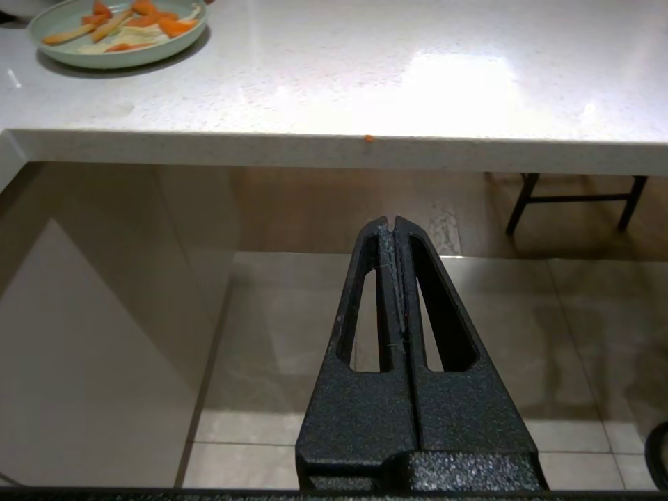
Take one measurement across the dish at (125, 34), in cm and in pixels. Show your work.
Physical span ≈ 20.0 cm
Edge pixels: (28, 34), (201, 34)
Apparent span = 201 − 28 = 173 px
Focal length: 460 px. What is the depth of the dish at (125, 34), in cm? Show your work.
Distance from the camera = focal length × physical span ÷ apparent span = 460 × 20.0 ÷ 173 = 53.2 cm
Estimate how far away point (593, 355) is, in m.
1.270
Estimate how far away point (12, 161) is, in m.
0.443
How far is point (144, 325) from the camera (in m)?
0.774
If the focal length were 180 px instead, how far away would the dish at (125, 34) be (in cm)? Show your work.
Distance from the camera = focal length × physical span ÷ apparent span = 180 × 20.0 ÷ 173 = 20.8 cm
